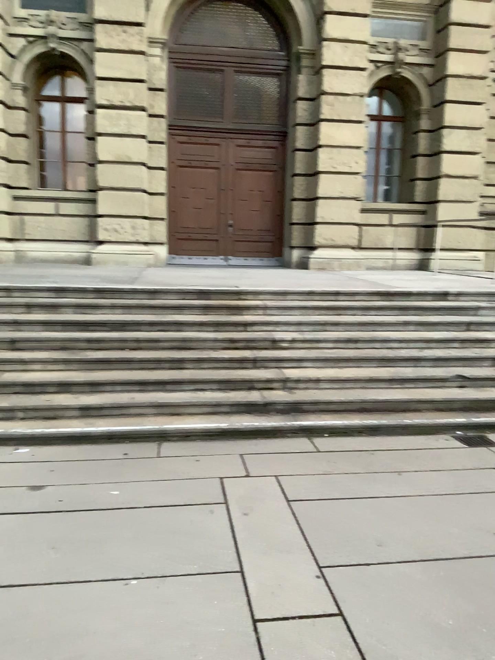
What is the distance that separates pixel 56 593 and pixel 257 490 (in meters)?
1.48

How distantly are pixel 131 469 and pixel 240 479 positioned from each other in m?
0.79

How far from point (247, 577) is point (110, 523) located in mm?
934

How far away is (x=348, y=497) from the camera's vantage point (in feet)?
11.7

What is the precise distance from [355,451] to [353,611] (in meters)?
2.01

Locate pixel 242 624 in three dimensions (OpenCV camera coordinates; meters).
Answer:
(-0.02, 1.28, 2.33)

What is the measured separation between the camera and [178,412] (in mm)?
4949

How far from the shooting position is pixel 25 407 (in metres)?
4.78

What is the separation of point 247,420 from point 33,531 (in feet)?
7.32

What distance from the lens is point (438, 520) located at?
3.27m

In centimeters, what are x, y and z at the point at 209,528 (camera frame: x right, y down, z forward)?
(-21, 117, 312)

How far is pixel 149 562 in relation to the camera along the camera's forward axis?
2.77m

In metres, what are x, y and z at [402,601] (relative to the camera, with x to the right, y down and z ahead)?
(0.71, 1.27, 2.51)

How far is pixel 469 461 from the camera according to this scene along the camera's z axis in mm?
4191

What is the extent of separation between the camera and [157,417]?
4.87m

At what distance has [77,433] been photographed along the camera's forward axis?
4605 mm

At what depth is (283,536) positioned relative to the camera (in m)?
3.05
